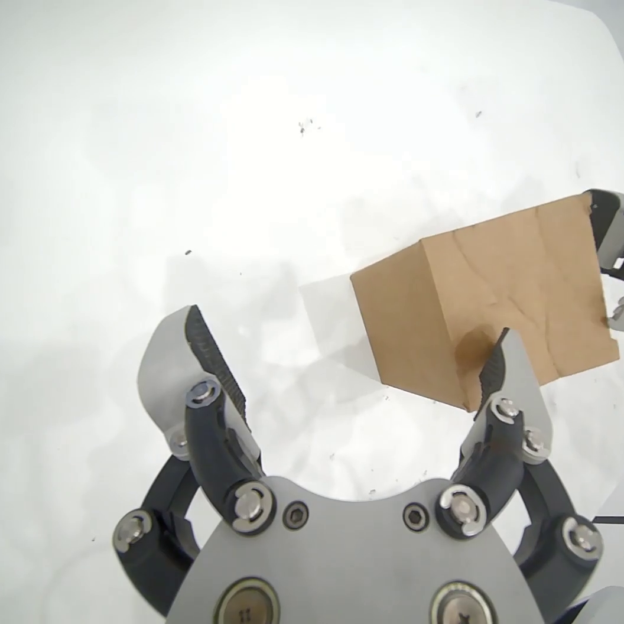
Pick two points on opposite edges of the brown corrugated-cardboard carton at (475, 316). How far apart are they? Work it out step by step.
Real span ≈ 12.9 cm
Edges: (371, 346), (600, 281)
Apparent span = √((600 - 371)² + (346 - 281)²) = 238 px
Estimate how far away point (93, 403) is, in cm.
13.5
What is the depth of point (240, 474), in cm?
6.4
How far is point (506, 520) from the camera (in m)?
0.24
